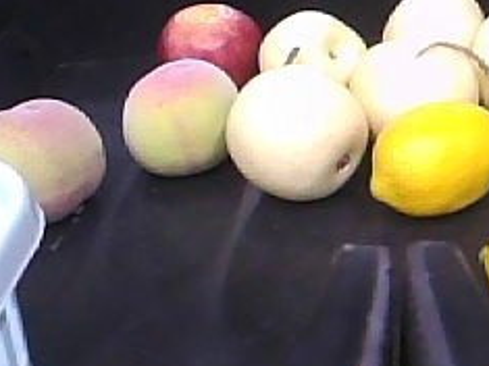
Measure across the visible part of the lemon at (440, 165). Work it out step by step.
Real size ~ 6.5 cm
Endpoints: (440, 102), (440, 213)
Size in pixels = 213 - 102 = 111 px
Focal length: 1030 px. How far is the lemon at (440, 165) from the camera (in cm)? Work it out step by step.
Distance = focal length * real size / size in pixels = 1030 * 6.5 / 111 = 60.3 cm
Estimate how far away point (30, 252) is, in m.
0.36
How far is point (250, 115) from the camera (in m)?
0.61
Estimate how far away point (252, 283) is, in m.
0.57
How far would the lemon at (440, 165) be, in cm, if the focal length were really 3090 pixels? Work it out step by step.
Distance = focal length * real size / size in pixels = 3090 * 6.5 / 111 = 180.9 cm
